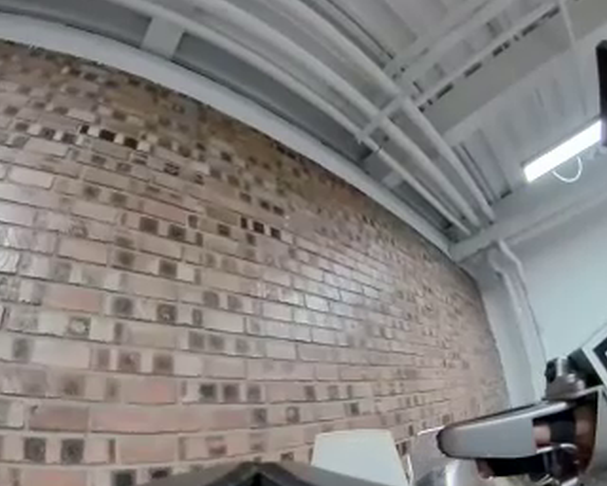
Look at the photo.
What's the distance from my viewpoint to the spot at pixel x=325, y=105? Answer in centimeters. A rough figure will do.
Roughly 138 centimeters

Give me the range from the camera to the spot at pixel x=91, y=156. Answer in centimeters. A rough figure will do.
Roughly 65 centimeters

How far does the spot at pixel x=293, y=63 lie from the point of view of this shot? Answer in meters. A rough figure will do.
Roughly 1.37 meters

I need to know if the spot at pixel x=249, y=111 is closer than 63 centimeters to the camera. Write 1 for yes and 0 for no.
0

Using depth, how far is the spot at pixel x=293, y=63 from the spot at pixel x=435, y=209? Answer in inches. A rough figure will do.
Roughly 71 inches

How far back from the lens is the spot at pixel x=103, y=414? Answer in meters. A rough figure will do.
Roughly 0.37 meters

